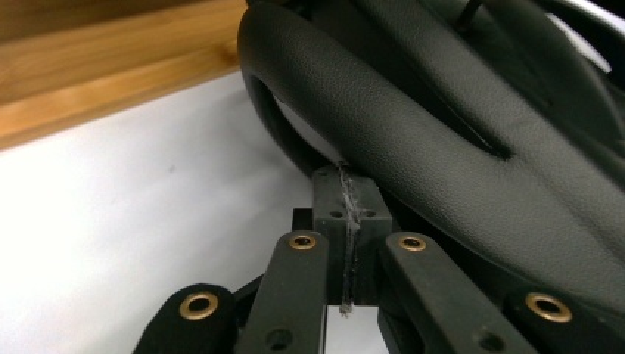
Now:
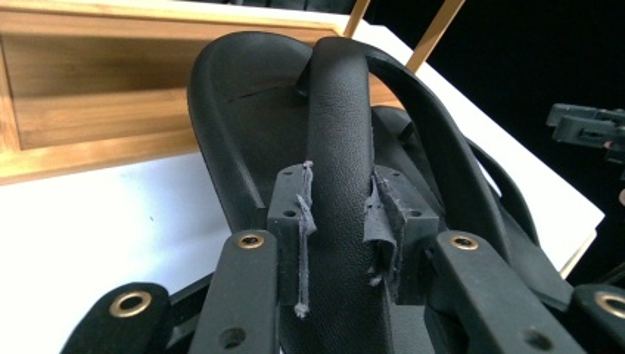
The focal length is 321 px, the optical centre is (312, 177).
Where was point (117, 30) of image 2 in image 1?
out of view
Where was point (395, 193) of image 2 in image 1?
moved
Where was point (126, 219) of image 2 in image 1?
[138, 175]
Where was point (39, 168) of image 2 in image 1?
[14, 128]
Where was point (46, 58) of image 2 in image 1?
out of view
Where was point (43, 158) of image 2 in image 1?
[17, 115]
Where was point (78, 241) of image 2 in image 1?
[84, 211]
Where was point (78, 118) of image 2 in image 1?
[54, 61]
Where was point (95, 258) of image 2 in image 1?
[108, 230]
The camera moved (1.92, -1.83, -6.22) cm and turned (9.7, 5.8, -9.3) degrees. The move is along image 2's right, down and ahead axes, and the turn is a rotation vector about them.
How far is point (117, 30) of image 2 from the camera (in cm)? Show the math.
Same point in image 1: out of view, so can't triangulate
Estimated depth ≈ 34.3 cm
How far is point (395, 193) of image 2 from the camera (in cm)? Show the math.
Same point in image 1: it moved, so can't triangulate
Estimated depth ≈ 9.2 cm
